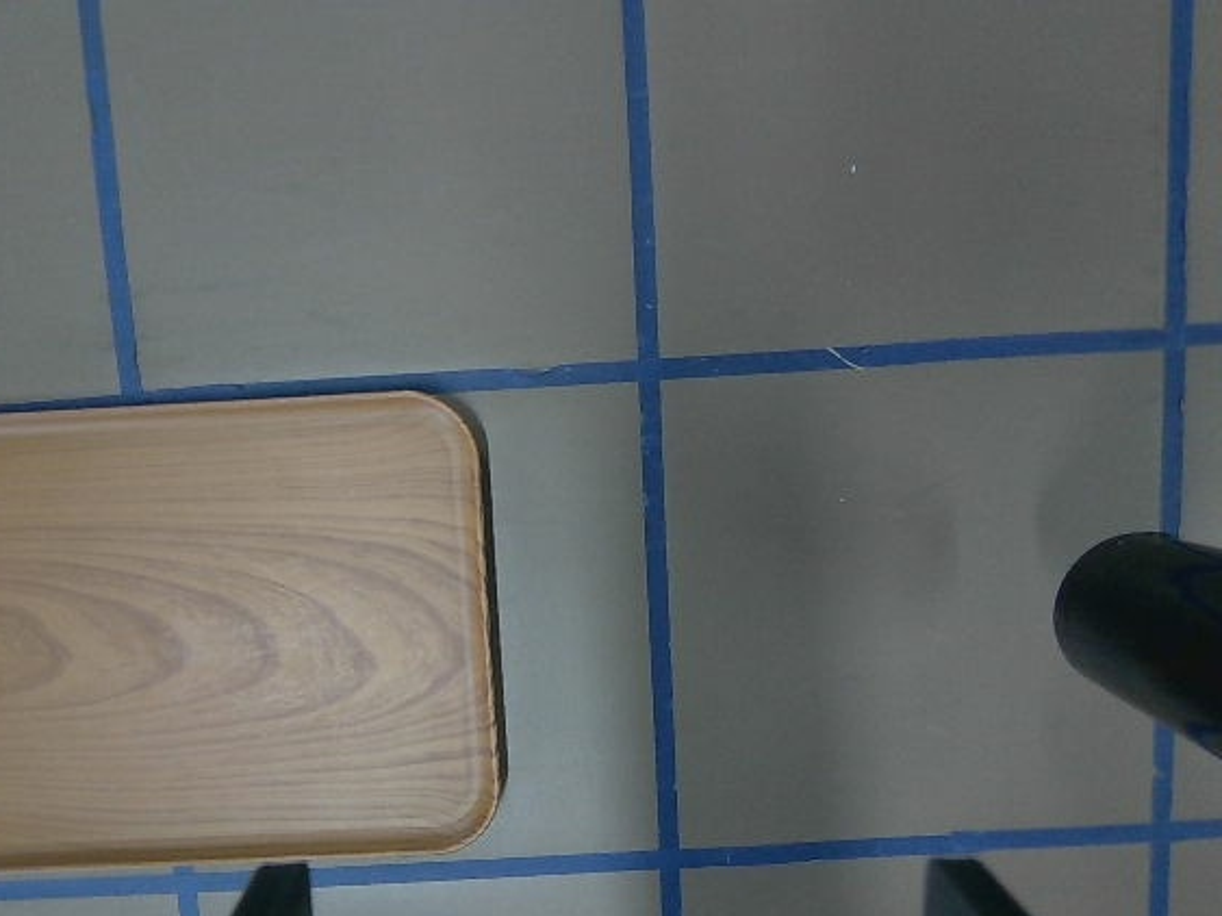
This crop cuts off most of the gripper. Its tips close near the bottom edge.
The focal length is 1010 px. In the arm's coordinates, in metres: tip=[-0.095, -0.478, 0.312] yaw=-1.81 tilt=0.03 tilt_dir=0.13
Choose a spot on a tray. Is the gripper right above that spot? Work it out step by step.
Tray: pixel (153, 634)
Where the gripper would land: (572, 587)
Error right in the picture ≈ -0.204 m
Error up in the picture ≈ -0.019 m
Picture right, in the arm's axes = (cos(yaw), sin(yaw)) = (cos(-1.81), sin(-1.81)) = (-0.237, -0.972)
Picture up, in the arm's axes = (-sin(yaw), cos(yaw)) = (0.972, -0.237)
Move = error right · picture right + error up · picture up = -0.204 · (-0.237, -0.972) + (-0.019) · (0.972, -0.237) = (0.030, 0.203) m
Goal = tip + move = (-0.095, -0.478) + (0.030, 0.203) = (-0.065, -0.275) m
Distance to move = √(0.030² + 0.203²) = 0.205 m
Lined up (within 0.02 m)? 0.205 ≥ 0.02, so no
